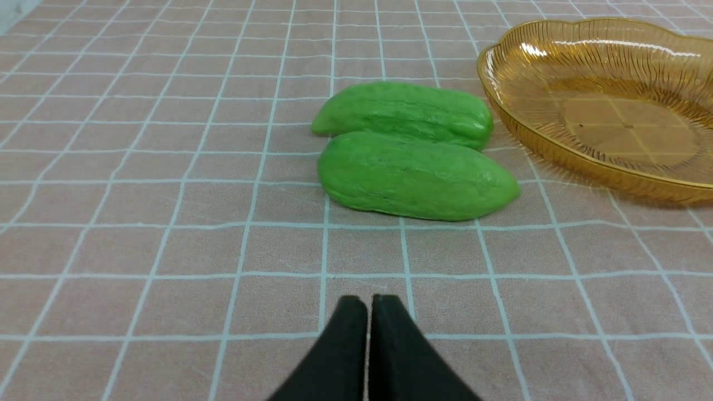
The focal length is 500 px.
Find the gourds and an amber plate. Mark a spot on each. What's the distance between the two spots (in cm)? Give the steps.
Gourds: at (404, 113), depth ≈ 34.6 cm
Amber plate: at (602, 106), depth ≈ 42.3 cm
Offset in the image plane ≈ 17.4 cm
Depth offset = 42.3 - 34.6 = 7.7 cm
Total distance = √(offset in the image plane² + depth offset²) = √(17.4² + 7.7²) = 19.0 cm
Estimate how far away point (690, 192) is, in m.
0.305
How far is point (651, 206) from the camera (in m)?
0.328
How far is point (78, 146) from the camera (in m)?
0.367
